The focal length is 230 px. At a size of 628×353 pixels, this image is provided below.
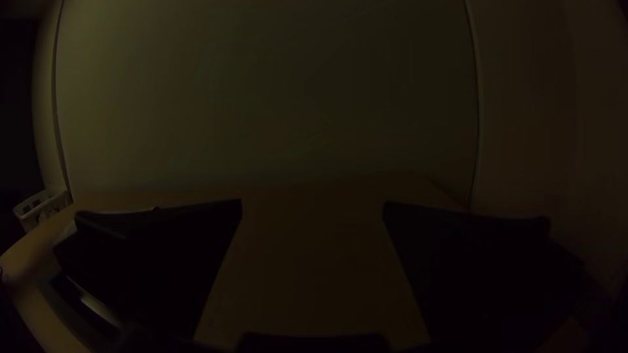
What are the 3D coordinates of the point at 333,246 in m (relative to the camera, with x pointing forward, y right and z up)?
(0.301, 0.029, -0.140)

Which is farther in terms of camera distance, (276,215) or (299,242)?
(276,215)

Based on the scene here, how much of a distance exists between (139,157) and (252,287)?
635 millimetres

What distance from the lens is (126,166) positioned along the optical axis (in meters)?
0.595

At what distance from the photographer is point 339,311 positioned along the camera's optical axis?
0.186m

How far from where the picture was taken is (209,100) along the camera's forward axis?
0.552 metres

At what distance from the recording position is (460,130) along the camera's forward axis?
58.2 cm

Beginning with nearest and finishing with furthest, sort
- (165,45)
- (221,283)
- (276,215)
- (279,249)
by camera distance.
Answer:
(221,283), (279,249), (276,215), (165,45)

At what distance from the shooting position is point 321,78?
54.5 centimetres

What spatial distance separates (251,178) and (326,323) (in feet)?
1.567

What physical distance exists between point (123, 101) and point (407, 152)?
917 mm

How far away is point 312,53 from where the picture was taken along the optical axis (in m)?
0.529

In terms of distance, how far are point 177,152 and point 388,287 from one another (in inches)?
25.00

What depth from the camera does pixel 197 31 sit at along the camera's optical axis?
1.648ft

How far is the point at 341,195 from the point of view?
1.532ft

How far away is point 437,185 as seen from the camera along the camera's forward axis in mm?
624

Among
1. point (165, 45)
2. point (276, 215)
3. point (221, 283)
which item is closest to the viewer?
point (221, 283)

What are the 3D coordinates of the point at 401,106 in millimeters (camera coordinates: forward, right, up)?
(564, 237, 114)

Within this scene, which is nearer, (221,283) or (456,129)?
(221,283)

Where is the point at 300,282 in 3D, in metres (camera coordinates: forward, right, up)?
(0.235, -0.015, -0.160)

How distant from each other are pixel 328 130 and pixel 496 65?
58.0 cm

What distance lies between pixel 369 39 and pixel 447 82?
0.864 feet

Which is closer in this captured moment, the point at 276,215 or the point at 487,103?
the point at 276,215
